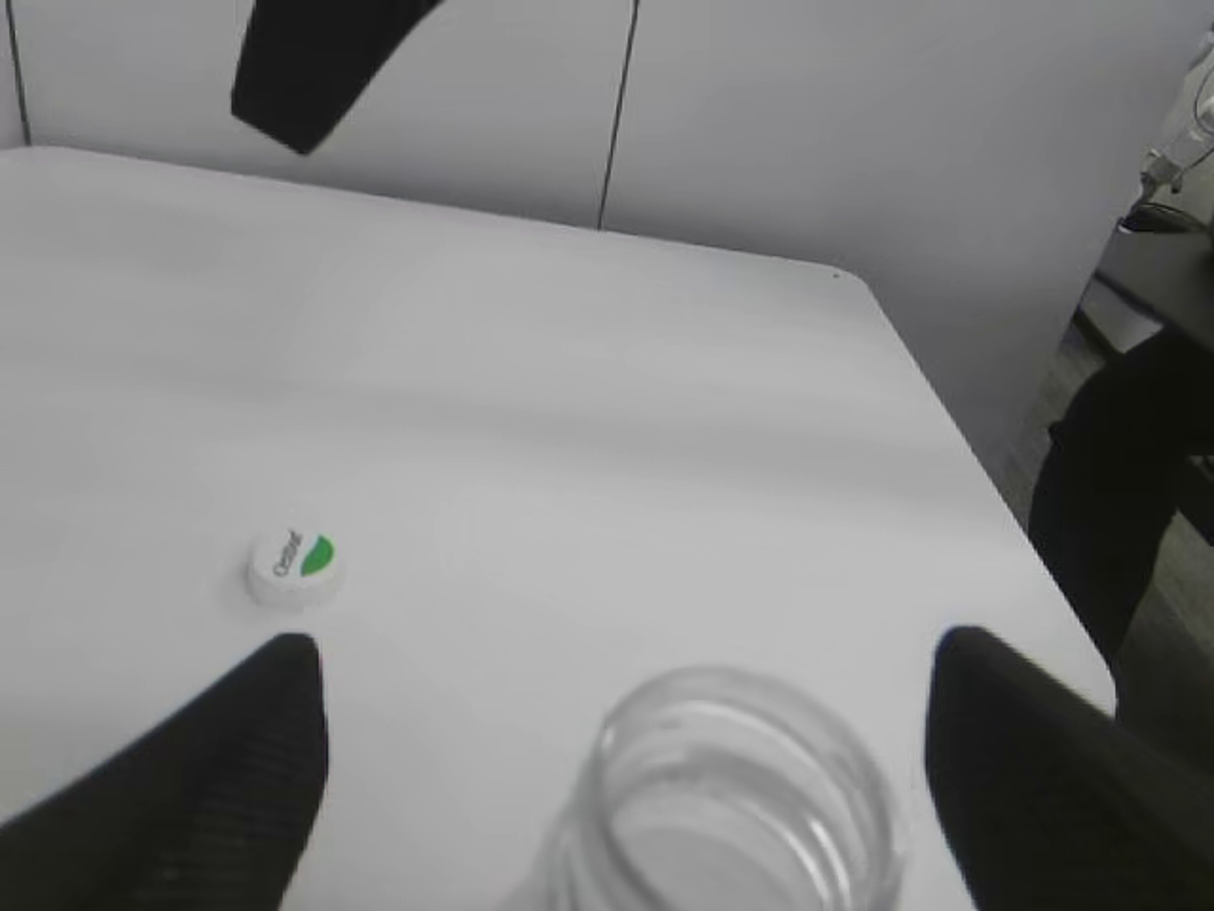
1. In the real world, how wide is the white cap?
3.0 cm.
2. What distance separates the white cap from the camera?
30.9 cm.
